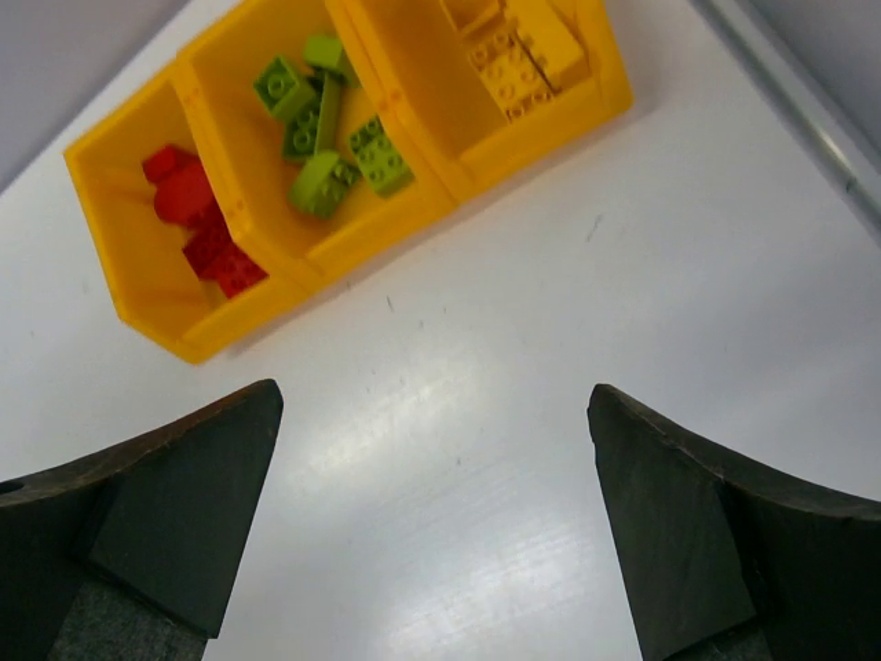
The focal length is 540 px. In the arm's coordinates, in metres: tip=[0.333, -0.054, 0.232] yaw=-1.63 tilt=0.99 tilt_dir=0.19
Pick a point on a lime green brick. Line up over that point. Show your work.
Lime green brick: at (282, 88)
Going straight down, the gripper lands at: (564, 377)
Error right in the picture ≈ -0.177 m
Error up in the picture ≈ 0.196 m
Picture right, in the arm's axes = (cos(yaw), sin(yaw)) = (cos(-1.63), sin(-1.63)) = (-0.059, -0.998)
Picture up, in the arm's axes = (-sin(yaw), cos(yaw)) = (0.998, -0.059)
Move = error right × picture right + error up × picture up = -0.177 × (-0.059, -0.998) + 0.196 × (0.998, -0.059) = (0.206, 0.165) m
Target = tip + move = (0.333, -0.054) + (0.206, 0.165) = (0.539, 0.111) m
Length of the move = √(0.206² + 0.165²) = 0.264 m
Lined up before the move (within 0.02 m)? 0.264 ≥ 0.02, so no
